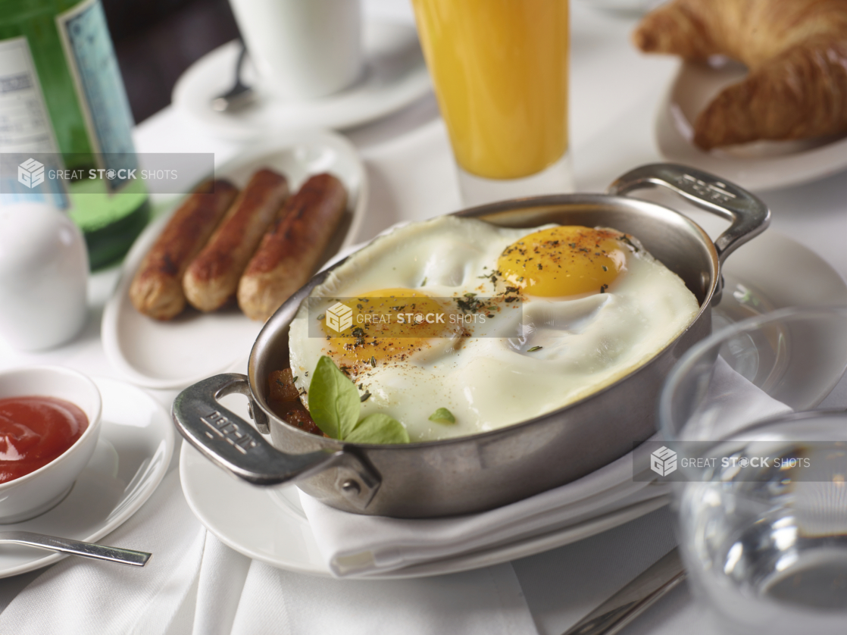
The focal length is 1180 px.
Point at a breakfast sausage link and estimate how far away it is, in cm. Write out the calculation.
Pixel: (292, 246)
Opposite edges: (248, 316), (336, 179)
Size in the image = √((336 - 248)² + (316 - 179)²) = 163 px
Actual size ≈ 7.7 cm
Depth = focal length × actual size / size in the image = 1180 × 7.7 / 163 = 55.7 cm
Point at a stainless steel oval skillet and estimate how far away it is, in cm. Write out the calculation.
Pixel: (503, 447)
Opposite edges: (249, 481), (766, 223)
Size in the image = √((766 - 249)² + (481 - 223)²) = 578 px
Actual size ≈ 18.4 cm
Depth = focal length × actual size / size in the image = 1180 × 18.4 / 578 = 37.6 cm
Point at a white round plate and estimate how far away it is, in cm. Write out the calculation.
Pixel: (295, 538)
Opposite edges: (193, 511), (664, 504)
Size in the image = √((664 - 193)² + (511 - 504)²) = 471 px
Actual size ≈ 16.0 cm
Depth = focal length × actual size / size in the image = 1180 × 16.0 / 471 = 40.1 cm
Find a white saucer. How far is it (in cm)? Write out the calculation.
Pixel: (223, 326)
Opposite edges: (126, 377), (345, 139)
Size in the image = √((345 - 126)² + (377 - 139)²) = 323 px
Actual size ≈ 15.5 cm
Depth = focal length × actual size / size in the image = 1180 × 15.5 / 323 = 56.6 cm
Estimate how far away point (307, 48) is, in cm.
70.6
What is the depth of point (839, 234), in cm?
51.7
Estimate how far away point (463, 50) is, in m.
0.55
